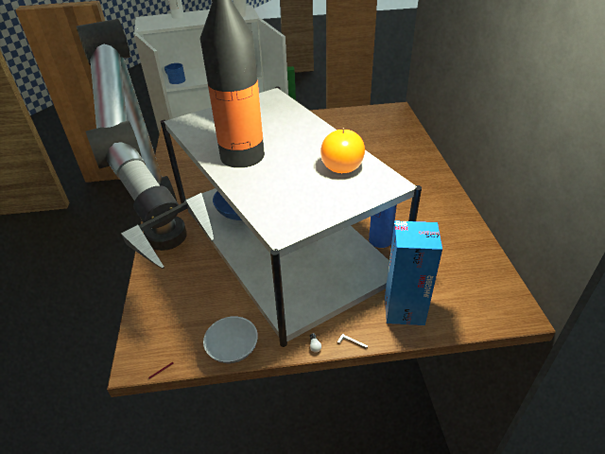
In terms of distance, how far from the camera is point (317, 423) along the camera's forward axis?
5.350 feet

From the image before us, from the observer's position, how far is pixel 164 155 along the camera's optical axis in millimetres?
1393

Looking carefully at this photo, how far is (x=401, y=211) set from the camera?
1165mm

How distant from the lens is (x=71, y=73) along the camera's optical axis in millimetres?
2349

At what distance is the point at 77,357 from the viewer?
6.100 feet

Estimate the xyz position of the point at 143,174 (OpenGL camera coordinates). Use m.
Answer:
(-0.278, 0.091, -0.818)

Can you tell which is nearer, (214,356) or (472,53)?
(214,356)

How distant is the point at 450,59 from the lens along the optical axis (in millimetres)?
1222

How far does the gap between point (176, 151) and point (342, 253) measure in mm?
662

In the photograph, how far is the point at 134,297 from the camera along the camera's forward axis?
3.214 ft

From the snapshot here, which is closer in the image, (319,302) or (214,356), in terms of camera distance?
(214,356)

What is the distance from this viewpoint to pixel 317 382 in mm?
1748

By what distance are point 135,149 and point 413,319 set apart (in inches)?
23.89

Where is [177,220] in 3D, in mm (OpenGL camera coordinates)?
(-296, 14, -1109)

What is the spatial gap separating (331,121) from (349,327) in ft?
2.668

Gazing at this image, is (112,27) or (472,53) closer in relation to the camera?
(112,27)

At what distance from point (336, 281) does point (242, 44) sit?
19.25 inches

